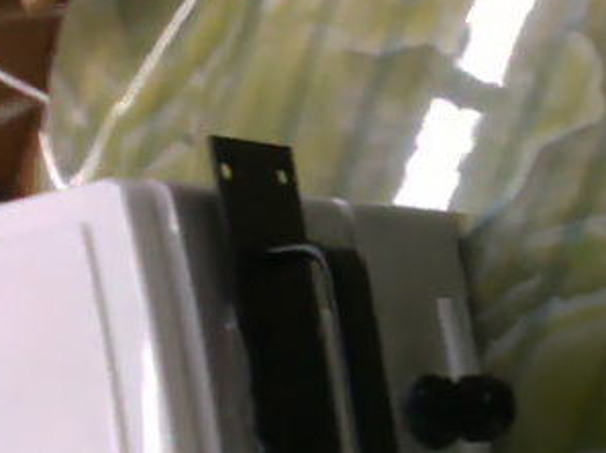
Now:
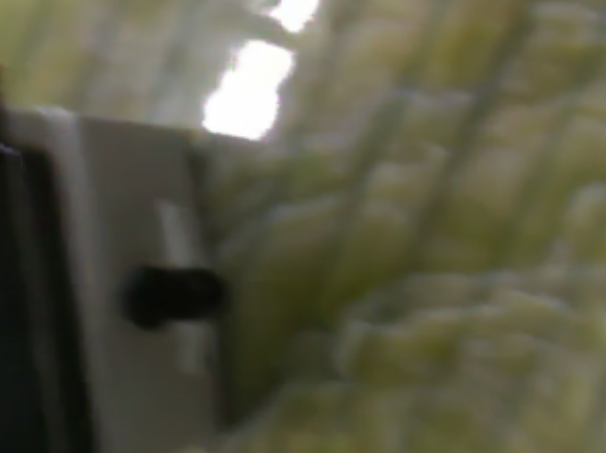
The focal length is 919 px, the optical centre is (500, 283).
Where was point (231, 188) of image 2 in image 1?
[500, 280]
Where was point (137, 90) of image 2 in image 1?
[397, 175]
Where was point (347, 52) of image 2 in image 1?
out of view
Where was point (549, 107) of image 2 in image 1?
out of view
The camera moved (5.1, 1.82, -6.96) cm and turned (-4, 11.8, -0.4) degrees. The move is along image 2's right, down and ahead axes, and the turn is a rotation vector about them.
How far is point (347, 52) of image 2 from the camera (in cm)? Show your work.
In image 1: out of view, so can't triangulate
Estimated depth ≈ 44.4 cm
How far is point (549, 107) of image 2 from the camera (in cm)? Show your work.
In image 1: out of view, so can't triangulate
Estimated depth ≈ 43.3 cm
